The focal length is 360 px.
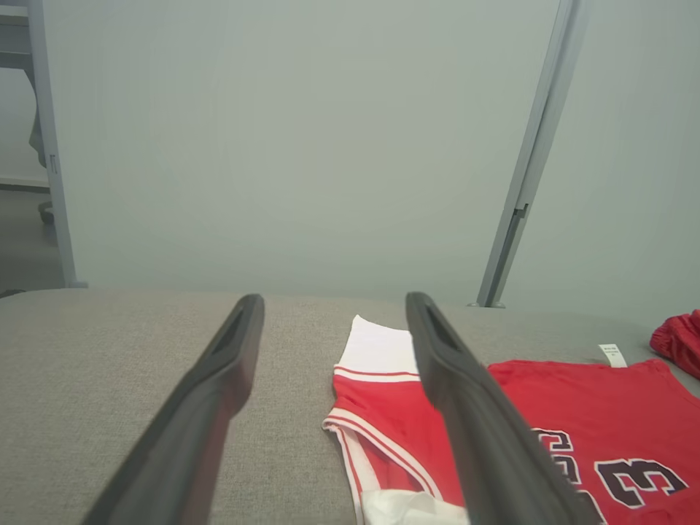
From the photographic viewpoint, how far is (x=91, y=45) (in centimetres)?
62.2

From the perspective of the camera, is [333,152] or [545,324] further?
[333,152]

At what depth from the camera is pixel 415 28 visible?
0.690 m

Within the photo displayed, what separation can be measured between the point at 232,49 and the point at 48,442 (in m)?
0.670

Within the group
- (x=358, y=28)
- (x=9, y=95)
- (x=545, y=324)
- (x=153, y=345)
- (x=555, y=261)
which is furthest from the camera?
(x=9, y=95)

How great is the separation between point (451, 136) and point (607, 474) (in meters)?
0.662

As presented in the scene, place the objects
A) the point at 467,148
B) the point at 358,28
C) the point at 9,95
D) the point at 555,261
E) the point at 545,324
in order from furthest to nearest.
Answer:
the point at 9,95, the point at 555,261, the point at 467,148, the point at 358,28, the point at 545,324

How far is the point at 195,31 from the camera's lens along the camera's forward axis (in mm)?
639

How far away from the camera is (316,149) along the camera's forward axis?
2.436 feet

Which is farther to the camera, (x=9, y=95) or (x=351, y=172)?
(x=9, y=95)

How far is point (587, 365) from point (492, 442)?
0.448m

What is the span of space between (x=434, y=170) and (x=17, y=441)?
0.775 metres

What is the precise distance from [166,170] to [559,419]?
76.2 cm

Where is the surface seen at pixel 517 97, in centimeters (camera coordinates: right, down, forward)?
(34.9, -34.5, 76.2)

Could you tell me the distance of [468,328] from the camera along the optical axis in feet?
1.598

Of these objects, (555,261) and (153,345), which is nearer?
(153,345)

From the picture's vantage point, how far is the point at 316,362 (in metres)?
0.366

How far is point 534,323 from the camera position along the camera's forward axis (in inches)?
21.40

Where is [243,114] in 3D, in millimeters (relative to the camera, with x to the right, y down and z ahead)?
(-207, -289, 700)

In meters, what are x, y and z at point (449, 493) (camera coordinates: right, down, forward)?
(0.068, 0.159, 0.238)

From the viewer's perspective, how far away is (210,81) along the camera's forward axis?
0.671 m

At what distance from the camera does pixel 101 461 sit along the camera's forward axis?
23.0cm

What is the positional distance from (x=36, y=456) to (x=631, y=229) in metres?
1.173
